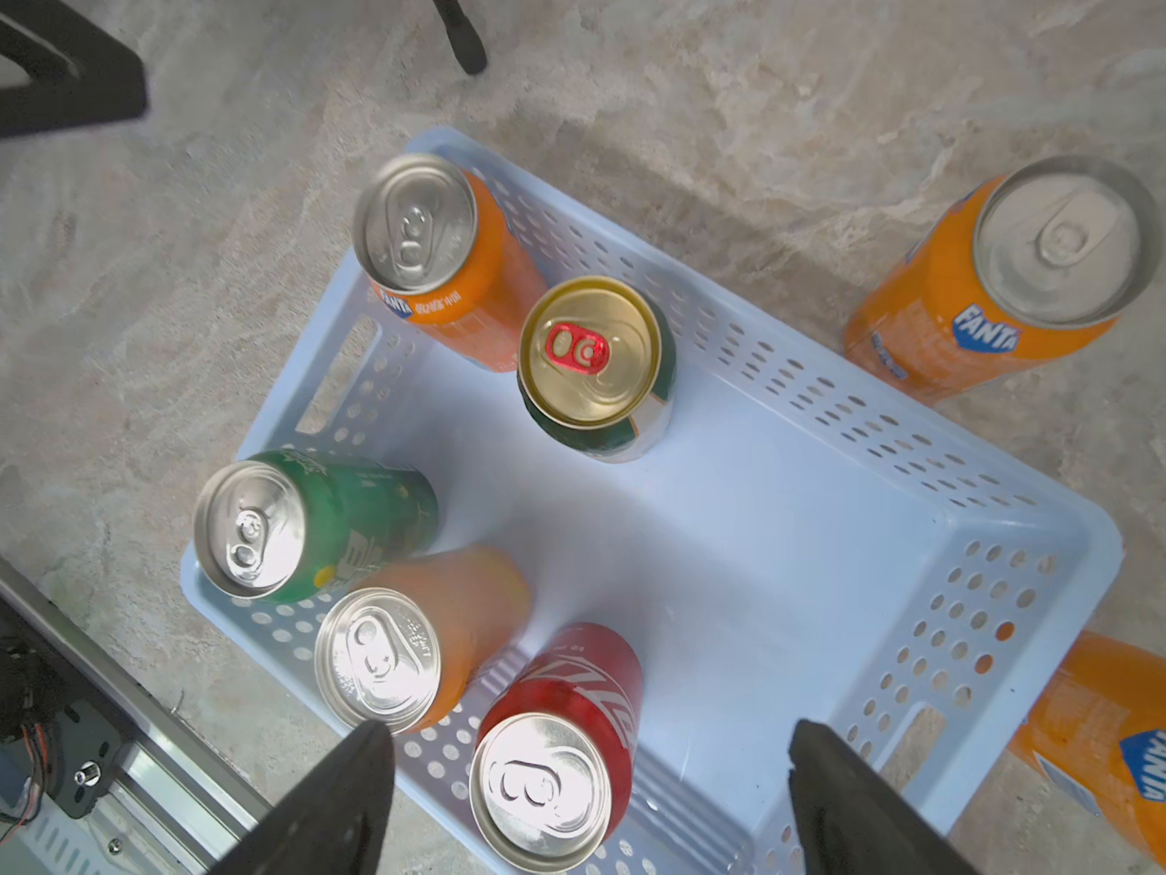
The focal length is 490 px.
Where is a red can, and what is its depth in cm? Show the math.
Pixel: (555, 745)
Edge pixels: (479, 737), (633, 756)
Apparent size = √((633 - 479)² + (756 - 737)²) = 155 px
Real size ≈ 6.0 cm
Distance = focal length × real size / apparent size = 490 × 6.0 / 155 = 19.0 cm
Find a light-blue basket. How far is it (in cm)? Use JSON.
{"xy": [827, 563], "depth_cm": 27.2}
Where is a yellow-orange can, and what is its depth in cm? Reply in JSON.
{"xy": [1036, 259], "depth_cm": 16.4}
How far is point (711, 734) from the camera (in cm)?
28.0
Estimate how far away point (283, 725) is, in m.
0.331
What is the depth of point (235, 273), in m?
0.361
